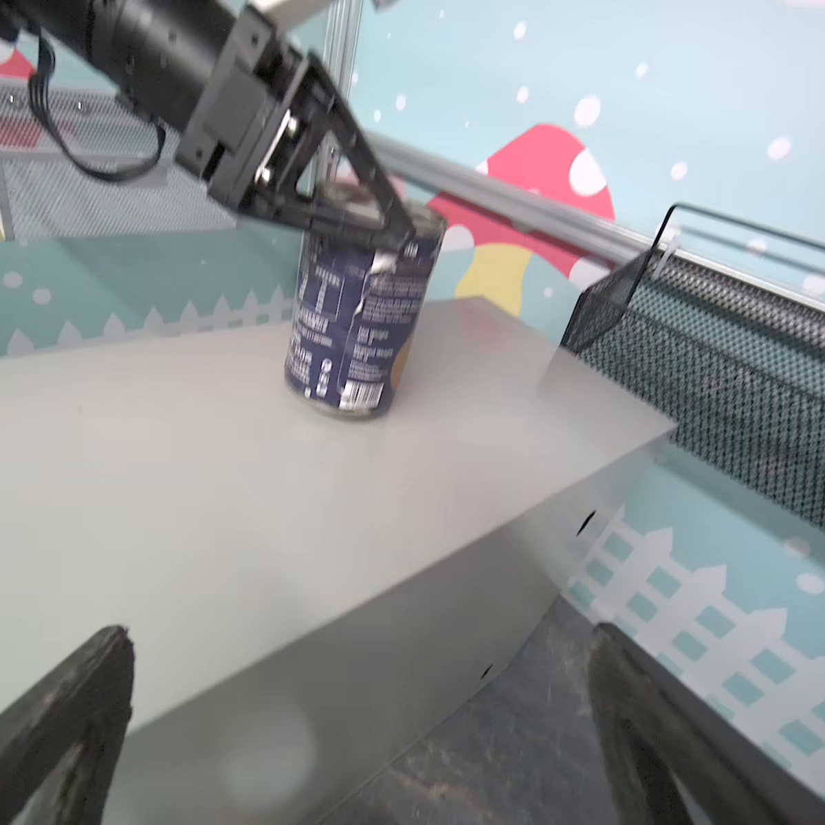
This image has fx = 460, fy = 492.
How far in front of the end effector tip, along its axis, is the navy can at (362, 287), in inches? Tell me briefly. Roughly 7 inches.
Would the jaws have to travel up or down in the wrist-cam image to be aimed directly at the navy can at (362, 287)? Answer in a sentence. The answer is up.
